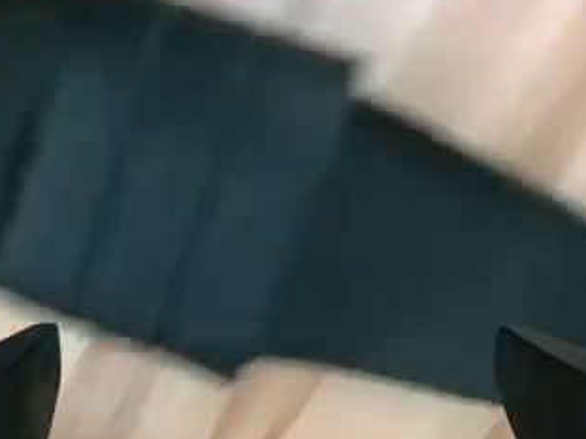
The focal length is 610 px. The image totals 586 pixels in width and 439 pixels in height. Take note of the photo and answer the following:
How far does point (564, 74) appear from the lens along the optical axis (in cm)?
23.5

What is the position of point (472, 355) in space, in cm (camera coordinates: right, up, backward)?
(6.5, -5.1, -23.3)

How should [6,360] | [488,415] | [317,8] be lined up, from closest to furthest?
[6,360] → [317,8] → [488,415]

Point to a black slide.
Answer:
(204, 223)

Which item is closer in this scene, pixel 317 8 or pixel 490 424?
pixel 317 8

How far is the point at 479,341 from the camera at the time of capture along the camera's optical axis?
0.232 metres

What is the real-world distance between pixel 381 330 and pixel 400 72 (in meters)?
0.091

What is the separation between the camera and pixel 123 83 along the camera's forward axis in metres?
0.168

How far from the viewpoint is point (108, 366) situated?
229 millimetres

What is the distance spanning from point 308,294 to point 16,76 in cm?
11.5

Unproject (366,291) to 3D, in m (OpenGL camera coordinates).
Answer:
(0.025, -0.025, -0.215)

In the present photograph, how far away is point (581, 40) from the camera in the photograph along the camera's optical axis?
0.233m

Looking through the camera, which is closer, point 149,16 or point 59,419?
point 149,16

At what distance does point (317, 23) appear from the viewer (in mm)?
213

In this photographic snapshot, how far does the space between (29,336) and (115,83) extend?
94 millimetres

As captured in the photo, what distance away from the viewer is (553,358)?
95 mm

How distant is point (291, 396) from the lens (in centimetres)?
24.8

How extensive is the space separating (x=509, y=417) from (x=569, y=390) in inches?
0.71
